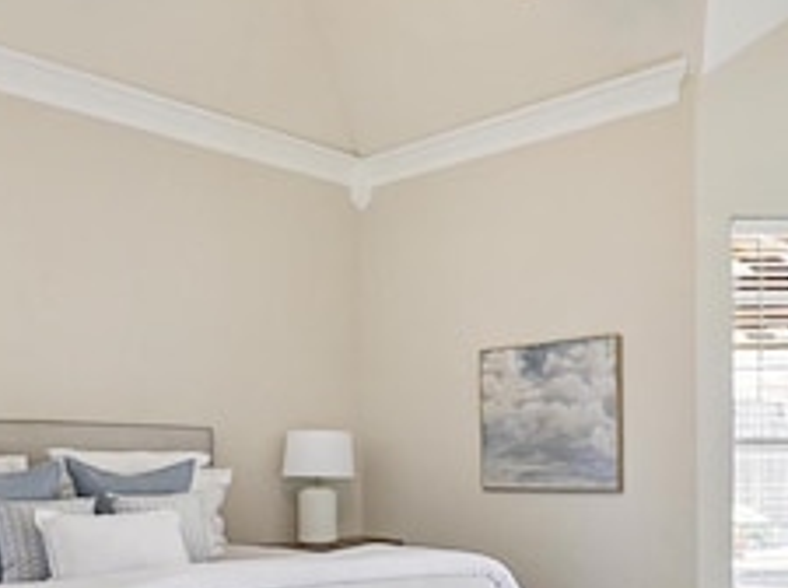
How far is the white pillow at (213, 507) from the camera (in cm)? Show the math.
Edge pixels: (216, 466), (209, 554)
True size ≈ 37.1 cm
Apparent size = √((216 - 209)² + (554 - 466)²) = 88 px
Focal length ≈ 980 px
Distance = focal length × true size / apparent size = 980 × 37.1 / 88 = 413.2 cm
